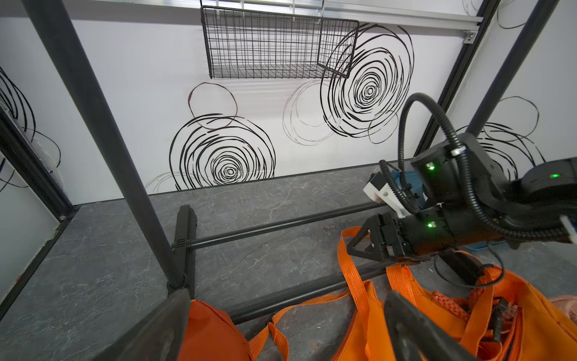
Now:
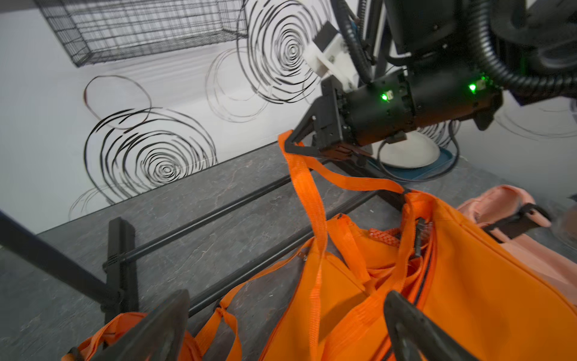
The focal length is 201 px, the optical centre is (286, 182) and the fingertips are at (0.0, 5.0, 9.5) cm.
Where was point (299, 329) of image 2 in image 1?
out of view
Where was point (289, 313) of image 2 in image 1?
[341, 354]
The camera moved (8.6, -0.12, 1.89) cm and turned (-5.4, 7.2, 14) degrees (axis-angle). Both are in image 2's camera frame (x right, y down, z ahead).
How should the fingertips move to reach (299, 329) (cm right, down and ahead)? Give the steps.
Match in image 1: out of view, so can't triangulate
Depth by eye ≈ 27.0 cm
Right of the camera ≈ 1.7 cm
Down from the camera ≈ 18.4 cm
From the fingertips = (right, down, depth) - fingertips = (1.7, 18.4, 27.0) - (0.0, 5.0, 9.5) = (1.7, 13.4, 17.5) cm
Between the fingers? no
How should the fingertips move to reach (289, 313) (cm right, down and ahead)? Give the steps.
Match in image 1: (341, 354)
Lens distortion: small
With the camera's turn undone = (341, 354) rotated by (5.4, -7.2, -14) degrees = (346, 305)
Parallax in x = 346 - 289 = 57 px
Pixels from centre = 346 - 286 = 60 px
Depth = (focal length · move right - pixels from centre · move ahead) / parallax = (201 · 8.6 - 60 · 1.89) / 57 = (1728.6 - 113.4) / 57 = 1615.2 / 57 = 28.3 cm
Right of the camera ≈ 0.4 cm
Down from the camera ≈ 17.1 cm
From the fingertips = (right, down, depth) - fingertips = (0.4, 17.1, 28.3) - (0.0, 5.0, 9.5) = (0.4, 12.1, 18.8) cm
Between the fingers? no
